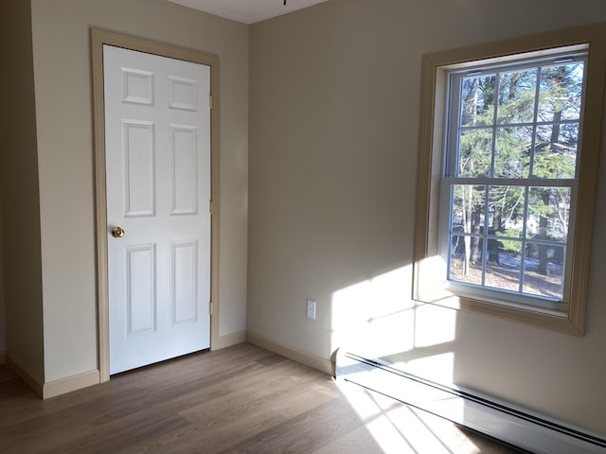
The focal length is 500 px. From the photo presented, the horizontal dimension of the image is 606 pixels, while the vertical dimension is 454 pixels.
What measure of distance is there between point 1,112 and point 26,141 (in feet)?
1.59

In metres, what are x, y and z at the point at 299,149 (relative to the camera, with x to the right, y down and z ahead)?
(-0.02, -0.53, 3.48)

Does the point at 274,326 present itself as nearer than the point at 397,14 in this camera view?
No

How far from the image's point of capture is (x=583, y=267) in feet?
7.53

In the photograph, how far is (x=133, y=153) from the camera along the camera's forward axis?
3186 mm

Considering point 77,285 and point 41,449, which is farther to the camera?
point 77,285

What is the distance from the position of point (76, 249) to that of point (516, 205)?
2504 mm

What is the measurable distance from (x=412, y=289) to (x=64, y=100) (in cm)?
228

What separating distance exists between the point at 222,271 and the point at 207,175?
0.74 m

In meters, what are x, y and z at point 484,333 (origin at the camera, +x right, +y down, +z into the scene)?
(0.95, 0.56, 2.64)

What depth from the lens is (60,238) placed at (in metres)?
2.93

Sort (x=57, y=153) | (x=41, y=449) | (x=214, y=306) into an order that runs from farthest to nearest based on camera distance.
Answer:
(x=214, y=306) > (x=57, y=153) > (x=41, y=449)

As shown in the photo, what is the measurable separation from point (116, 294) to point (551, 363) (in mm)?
2516

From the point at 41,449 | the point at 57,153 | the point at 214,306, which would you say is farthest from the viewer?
the point at 214,306

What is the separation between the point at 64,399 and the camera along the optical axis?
294 centimetres

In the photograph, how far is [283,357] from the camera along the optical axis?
12.1 ft

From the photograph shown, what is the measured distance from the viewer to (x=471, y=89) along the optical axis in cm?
275

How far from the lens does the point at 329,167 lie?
3303 mm

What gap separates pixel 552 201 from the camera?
97.7 inches

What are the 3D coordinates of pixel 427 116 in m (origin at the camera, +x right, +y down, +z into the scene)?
(0.69, -0.61, 2.79)

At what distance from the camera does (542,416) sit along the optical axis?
95.7 inches

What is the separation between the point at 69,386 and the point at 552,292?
9.10ft
